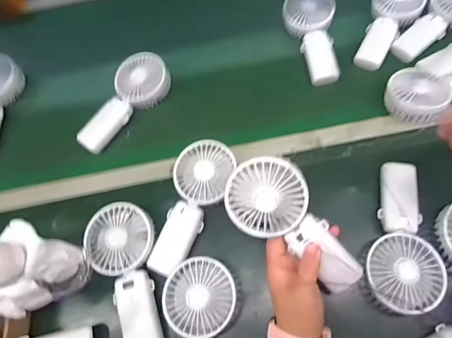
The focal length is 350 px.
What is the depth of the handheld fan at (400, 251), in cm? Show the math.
Opposite edges: (381, 166), (427, 313)
Real span ~ 19.8 cm
Span in the image = sqrt((427 - 381)**2 + (313 - 166)**2) = 154 px
Distance = focal length * real span / span in the image = 350 * 19.8 / 154 = 45.0 cm
